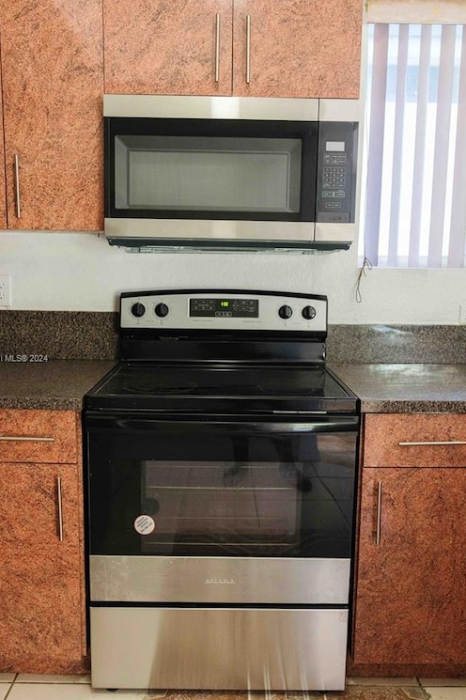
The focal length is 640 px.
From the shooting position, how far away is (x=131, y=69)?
1923 mm

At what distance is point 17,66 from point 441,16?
4.56 ft

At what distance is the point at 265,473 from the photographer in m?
1.79

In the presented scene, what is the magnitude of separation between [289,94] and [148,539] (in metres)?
1.38

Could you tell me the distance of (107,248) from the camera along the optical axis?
2.28 meters

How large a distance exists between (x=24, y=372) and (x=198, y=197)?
802mm

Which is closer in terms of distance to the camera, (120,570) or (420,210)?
(120,570)

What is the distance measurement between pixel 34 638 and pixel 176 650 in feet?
1.36

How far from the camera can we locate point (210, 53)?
192 centimetres

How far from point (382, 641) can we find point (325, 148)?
1466mm

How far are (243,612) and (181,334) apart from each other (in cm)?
93

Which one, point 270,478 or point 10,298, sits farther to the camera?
point 10,298

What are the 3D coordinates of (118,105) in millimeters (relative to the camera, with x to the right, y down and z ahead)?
(-340, -727, 1905)

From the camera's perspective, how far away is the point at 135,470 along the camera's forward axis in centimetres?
177

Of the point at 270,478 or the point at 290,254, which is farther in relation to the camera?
the point at 290,254

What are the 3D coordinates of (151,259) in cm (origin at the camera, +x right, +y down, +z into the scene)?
(-29, -32, 229)

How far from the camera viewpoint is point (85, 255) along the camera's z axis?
7.52 ft

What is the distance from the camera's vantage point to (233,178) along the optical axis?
6.39 feet

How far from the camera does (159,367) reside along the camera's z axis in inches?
86.2

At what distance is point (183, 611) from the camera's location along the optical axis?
1818 mm

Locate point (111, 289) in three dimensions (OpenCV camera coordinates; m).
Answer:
(-0.44, -0.22, 2.30)
